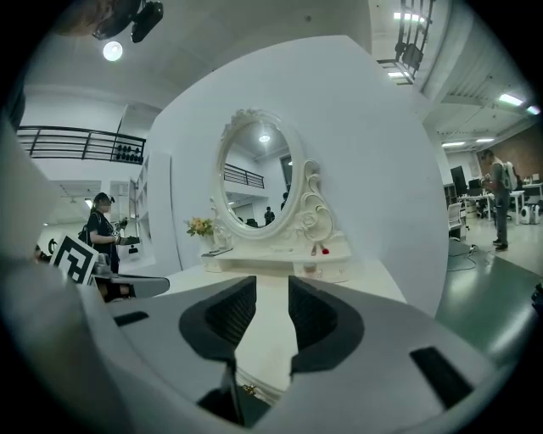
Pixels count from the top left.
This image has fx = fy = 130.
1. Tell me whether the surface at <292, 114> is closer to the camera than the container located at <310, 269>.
no
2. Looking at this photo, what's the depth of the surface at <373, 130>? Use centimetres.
35.8 centimetres
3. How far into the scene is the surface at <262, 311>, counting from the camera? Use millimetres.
267 millimetres
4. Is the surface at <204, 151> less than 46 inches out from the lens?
yes
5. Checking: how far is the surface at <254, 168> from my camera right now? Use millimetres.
619 millimetres
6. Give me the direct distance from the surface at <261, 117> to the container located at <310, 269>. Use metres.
0.666 metres
